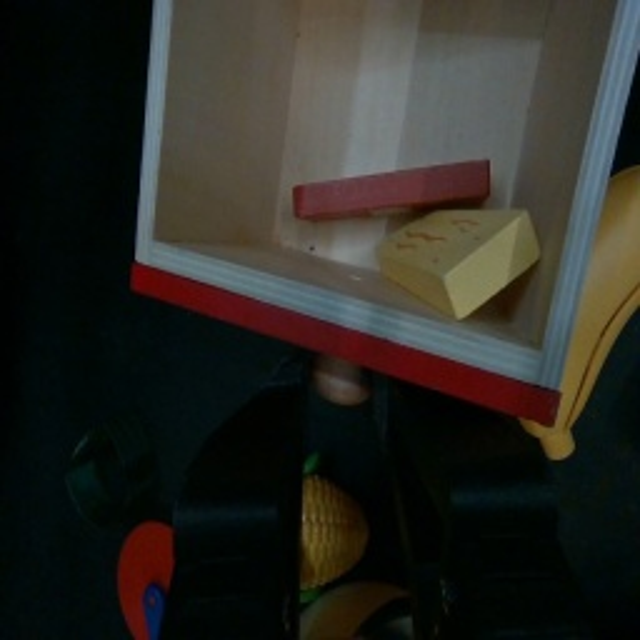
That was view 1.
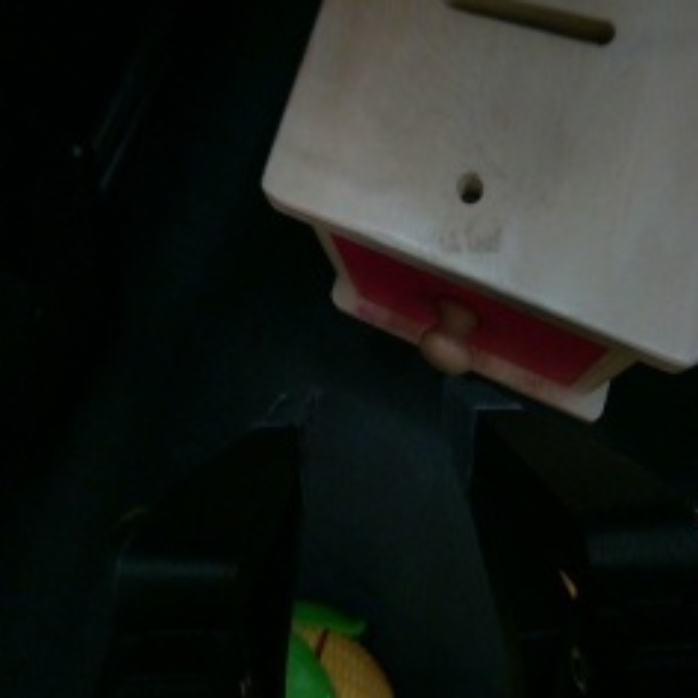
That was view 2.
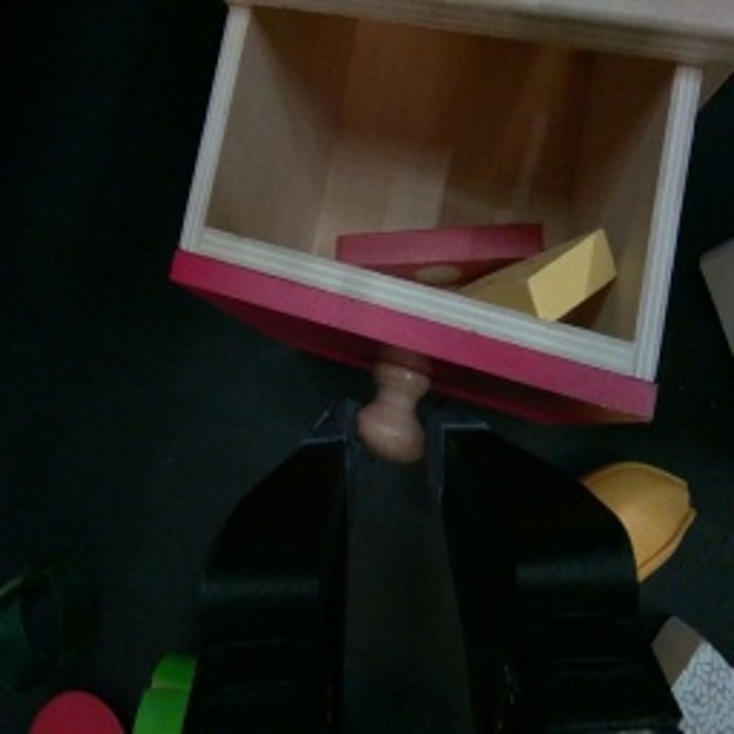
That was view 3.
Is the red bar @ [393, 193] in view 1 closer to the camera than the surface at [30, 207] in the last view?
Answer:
Yes
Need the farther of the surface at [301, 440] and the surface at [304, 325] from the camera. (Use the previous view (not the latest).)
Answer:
The surface at [304, 325]
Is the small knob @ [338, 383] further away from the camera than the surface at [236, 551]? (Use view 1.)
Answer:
Yes
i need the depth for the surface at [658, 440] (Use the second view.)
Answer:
About 8.8 inches
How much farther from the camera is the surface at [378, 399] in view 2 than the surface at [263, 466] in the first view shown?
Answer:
6.5 inches
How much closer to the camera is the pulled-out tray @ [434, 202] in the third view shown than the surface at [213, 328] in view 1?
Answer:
1.3 inches
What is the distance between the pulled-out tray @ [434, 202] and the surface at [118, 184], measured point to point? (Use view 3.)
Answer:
About 5.9 inches
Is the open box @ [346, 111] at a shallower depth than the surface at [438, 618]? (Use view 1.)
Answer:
No
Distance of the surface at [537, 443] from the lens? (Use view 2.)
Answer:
About 3.8 inches
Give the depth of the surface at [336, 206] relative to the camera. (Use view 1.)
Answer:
About 5.4 inches
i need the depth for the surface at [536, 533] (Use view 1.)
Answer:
About 2.8 inches
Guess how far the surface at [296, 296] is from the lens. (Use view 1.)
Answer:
About 3.7 inches
